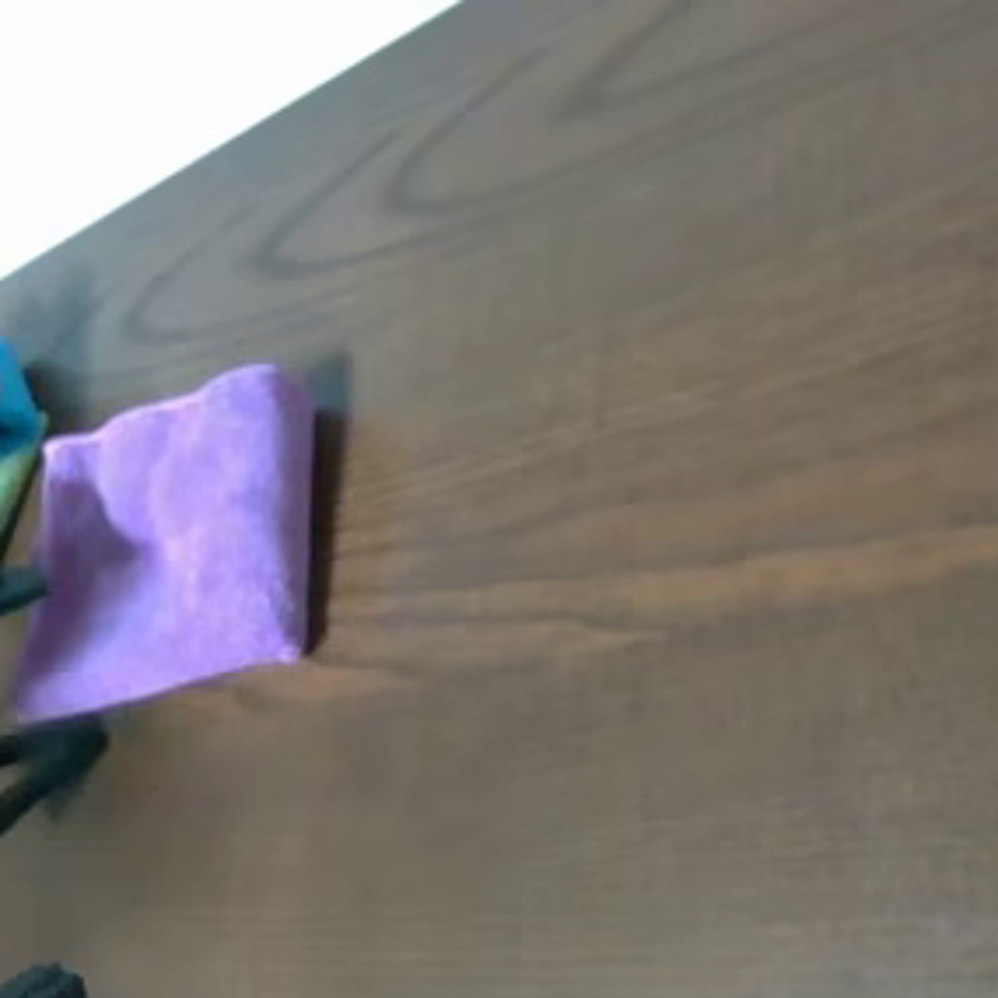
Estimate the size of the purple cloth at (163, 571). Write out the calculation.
Physical span ≈ 12.5 cm
Opposite edges: (159, 690), (171, 399)
Span in the image = √((171 − 159)² + (690 − 399)²) = 291 px
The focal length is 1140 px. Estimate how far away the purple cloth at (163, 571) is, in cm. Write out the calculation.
Depth = focal length × physical span / span in the image = 1140 × 12.5 / 291 = 49.0 cm
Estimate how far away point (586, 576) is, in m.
0.382
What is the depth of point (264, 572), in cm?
44.7
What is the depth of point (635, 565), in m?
0.372
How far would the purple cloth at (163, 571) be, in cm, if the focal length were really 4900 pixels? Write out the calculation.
Depth = focal length × physical span / span in the image = 4900 × 12.5 / 291 = 210.5 cm
